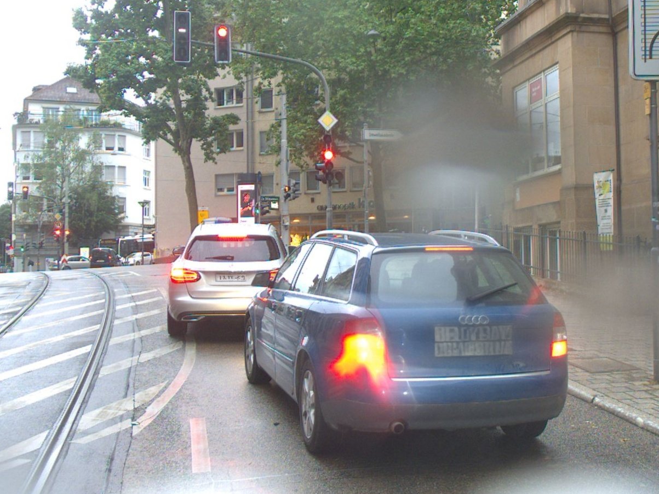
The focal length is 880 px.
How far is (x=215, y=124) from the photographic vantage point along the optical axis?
177 ft

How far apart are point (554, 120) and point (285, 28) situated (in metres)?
28.8

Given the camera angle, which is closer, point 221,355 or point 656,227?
point 221,355

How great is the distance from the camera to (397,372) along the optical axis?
5.36 meters

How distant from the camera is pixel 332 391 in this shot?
5.65 m

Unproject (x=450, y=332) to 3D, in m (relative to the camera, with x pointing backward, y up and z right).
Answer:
(-5.36, -0.49, 0.74)

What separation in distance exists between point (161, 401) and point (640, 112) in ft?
41.4

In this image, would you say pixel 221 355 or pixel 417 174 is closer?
pixel 221 355

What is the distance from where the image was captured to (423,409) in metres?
5.27

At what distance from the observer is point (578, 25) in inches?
696

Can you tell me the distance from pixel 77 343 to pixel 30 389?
2993mm

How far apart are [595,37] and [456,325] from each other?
14.1 m

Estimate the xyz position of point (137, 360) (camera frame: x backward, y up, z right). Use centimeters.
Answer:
(-1004, -121, -214)

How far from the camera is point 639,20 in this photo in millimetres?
8158

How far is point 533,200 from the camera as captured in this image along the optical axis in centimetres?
1997

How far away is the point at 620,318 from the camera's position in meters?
13.0

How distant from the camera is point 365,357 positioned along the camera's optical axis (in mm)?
5297

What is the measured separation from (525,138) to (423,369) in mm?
16474

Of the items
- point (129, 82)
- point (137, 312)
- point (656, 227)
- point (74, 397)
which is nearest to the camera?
point (74, 397)

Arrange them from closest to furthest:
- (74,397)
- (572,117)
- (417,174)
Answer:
(74,397) < (572,117) < (417,174)

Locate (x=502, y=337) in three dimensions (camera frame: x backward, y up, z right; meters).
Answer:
(-5.44, -0.53, 1.07)

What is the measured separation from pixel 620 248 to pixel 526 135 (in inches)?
172

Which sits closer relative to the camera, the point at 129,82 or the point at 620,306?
the point at 620,306
